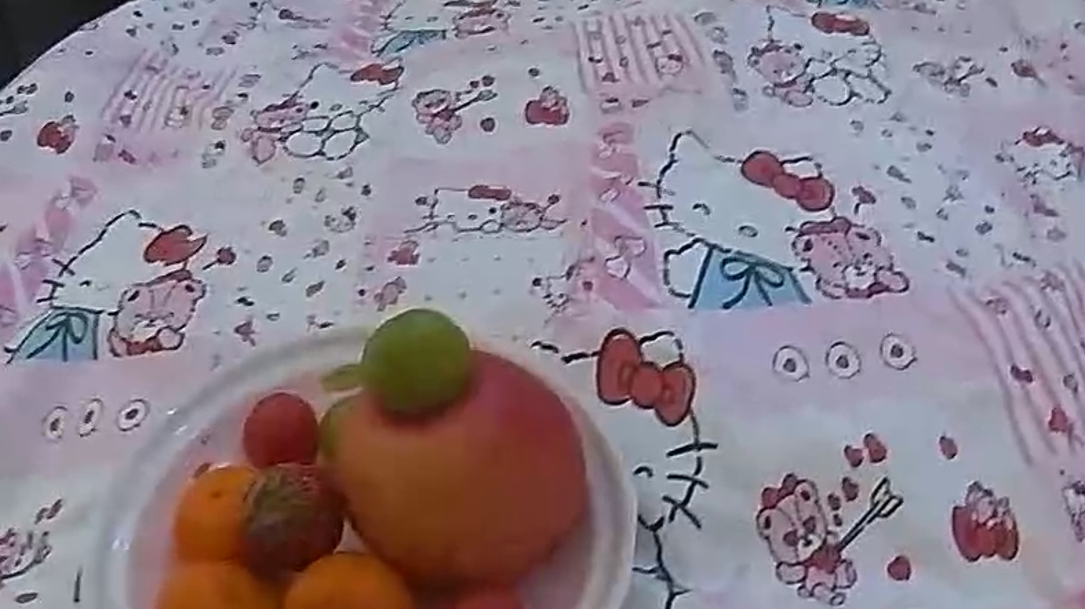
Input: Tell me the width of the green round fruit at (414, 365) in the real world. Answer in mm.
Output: Around 34mm.
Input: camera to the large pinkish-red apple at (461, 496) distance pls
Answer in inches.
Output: Around 9.9in.
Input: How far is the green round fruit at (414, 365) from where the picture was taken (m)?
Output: Around 0.249m.
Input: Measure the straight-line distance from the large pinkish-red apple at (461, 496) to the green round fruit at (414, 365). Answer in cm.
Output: Around 4.1cm.
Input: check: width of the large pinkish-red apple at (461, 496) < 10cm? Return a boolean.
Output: True
